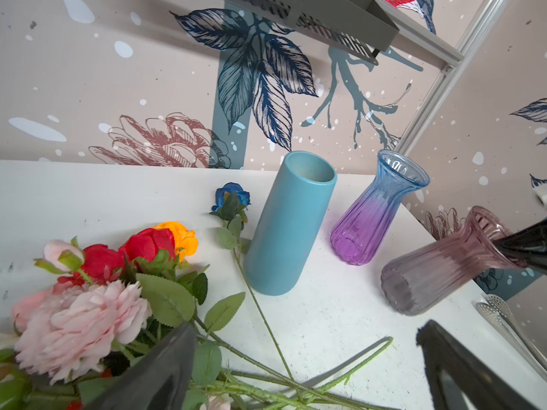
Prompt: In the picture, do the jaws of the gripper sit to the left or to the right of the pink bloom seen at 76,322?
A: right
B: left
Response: A

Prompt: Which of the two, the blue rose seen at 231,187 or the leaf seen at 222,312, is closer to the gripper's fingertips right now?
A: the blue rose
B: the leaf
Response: B

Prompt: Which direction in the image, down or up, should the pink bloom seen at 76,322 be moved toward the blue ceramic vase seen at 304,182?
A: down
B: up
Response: B

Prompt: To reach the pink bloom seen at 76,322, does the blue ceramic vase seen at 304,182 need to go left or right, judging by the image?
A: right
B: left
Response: B

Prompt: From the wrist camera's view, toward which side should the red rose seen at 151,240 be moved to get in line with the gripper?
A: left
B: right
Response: B

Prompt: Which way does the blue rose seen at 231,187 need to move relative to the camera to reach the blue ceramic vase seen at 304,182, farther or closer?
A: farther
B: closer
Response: B

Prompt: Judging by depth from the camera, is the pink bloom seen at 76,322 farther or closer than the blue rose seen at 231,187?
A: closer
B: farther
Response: A

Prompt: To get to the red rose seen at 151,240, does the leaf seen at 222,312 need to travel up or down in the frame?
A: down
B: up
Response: B

